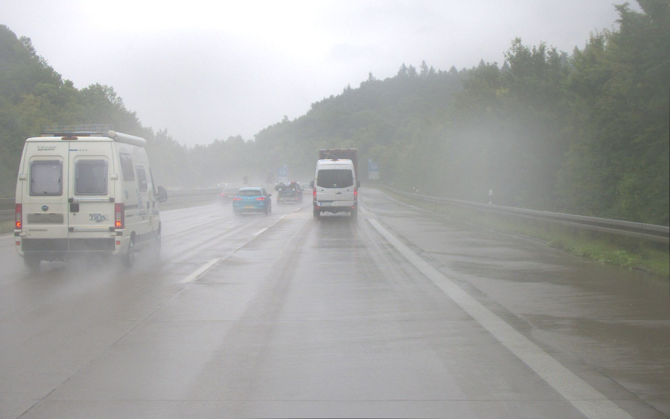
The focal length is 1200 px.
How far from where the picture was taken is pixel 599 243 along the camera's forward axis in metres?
27.2

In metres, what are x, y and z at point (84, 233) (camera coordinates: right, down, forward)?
(-4.14, 0.47, 19.97)

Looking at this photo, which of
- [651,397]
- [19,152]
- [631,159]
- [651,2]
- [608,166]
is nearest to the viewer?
[651,397]

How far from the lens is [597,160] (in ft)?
147

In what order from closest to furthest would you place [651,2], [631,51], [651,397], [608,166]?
[651,397], [651,2], [631,51], [608,166]

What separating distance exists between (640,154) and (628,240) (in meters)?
12.8

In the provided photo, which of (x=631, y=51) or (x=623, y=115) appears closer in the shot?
(x=631, y=51)

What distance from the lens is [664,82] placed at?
36.8 meters

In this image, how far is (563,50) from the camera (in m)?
68.5

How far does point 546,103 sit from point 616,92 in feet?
87.4

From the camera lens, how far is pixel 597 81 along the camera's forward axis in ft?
142

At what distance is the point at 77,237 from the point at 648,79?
23279 mm

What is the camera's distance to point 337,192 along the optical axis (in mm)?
51957

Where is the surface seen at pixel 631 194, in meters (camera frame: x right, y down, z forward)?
(9.84, -0.36, 39.37)

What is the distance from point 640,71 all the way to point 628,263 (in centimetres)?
1835

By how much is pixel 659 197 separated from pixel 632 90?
14.9 feet

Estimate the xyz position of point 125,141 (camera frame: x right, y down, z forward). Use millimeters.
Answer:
(-3626, -1098, 20878)

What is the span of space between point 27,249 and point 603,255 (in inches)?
452

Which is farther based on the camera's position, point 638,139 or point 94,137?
point 638,139

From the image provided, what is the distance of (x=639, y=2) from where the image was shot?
34.0 metres

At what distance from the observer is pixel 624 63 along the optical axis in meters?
37.0

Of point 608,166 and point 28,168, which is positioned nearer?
point 28,168

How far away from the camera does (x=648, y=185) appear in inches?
1436
